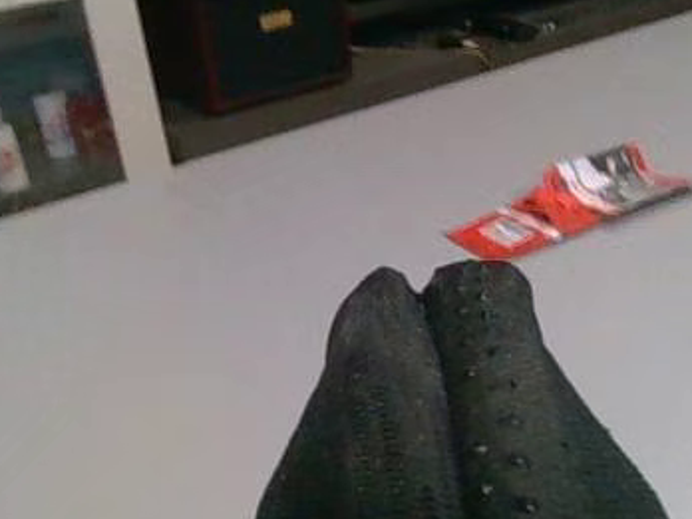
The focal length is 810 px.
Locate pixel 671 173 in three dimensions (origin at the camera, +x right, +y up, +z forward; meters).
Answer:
(0.195, 0.051, 0.480)

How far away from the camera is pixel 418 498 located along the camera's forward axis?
0.201 feet

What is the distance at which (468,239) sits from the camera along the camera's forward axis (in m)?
0.429

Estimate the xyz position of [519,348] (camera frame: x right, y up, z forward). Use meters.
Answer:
(0.017, -0.009, 0.078)

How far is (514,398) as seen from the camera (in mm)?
71

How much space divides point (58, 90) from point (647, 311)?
83.7 centimetres

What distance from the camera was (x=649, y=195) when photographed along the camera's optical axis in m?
0.446

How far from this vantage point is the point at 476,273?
0.094 m

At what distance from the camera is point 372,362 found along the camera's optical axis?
2.89 inches

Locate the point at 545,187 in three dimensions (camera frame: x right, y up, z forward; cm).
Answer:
(11.4, 4.0, 45.8)

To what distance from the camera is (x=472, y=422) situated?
0.068m

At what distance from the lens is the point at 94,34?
0.936 meters

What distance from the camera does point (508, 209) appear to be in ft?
1.492
